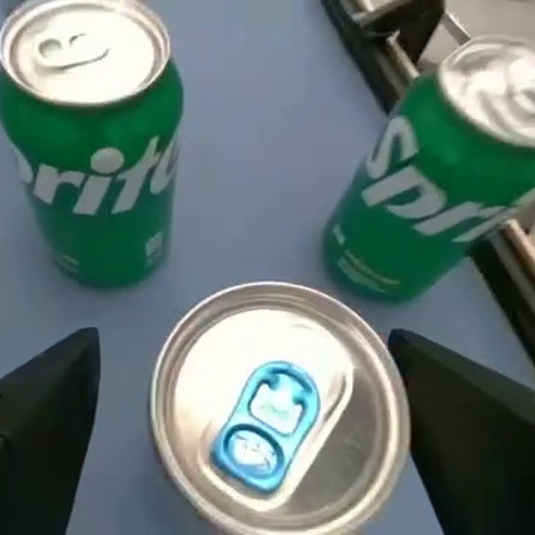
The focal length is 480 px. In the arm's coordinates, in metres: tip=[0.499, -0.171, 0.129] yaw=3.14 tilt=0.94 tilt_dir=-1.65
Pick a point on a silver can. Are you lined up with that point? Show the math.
Silver can: pixel (278, 407)
Spot straight below the gripper: (249, 354)
Error right in the picture ≈ 0.003 m
Error up in the picture ≈ -0.016 m
Picture right, in the arm's axes = (cos(yaw), sin(yaw)) = (cos(3.14), sin(3.14)) = (-1.000, 0.002)
Picture up, in the arm's axes = (-sin(yaw), cos(yaw)) = (-0.002, -1.000)
Move = error right × picture right + error up × picture up = 0.003 × (-1.000, 0.002) + (-0.016) × (-0.002, -1.000) = (-0.003, 0.016) m
Target = tip + move = (0.499, -0.171) + (-0.003, 0.016) = (0.496, -0.155) m
Distance to move = √((-0.003)² + 0.016²) = 0.016 m
Lined up (within 0.02 m)? 0.016 < 0.02, so yes
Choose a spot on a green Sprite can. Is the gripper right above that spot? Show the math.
Green Sprite can: pixel (89, 97)
Spot straight below the gripper: (249, 354)
Error right in the picture ≈ -0.045 m
Error up in the picture ≈ 0.076 m
Picture right, in the arm's axes = (cos(yaw), sin(yaw)) = (cos(3.14), sin(3.14)) = (-1.000, 0.002)
Picture up, in the arm's axes = (-sin(yaw), cos(yaw)) = (-0.002, -1.000)
Move = error right × picture right + error up × picture up = -0.045 × (-1.000, 0.002) + 0.076 × (-0.002, -1.000) = (0.045, -0.076) m
Target = tip + move = (0.499, -0.171) + (0.045, -0.076) = (0.544, -0.247) m
Distance to move = √(0.045² + (-0.076)²) = 0.088 m
Lined up (within 0.02 m)? 0.088 ≥ 0.02, so no
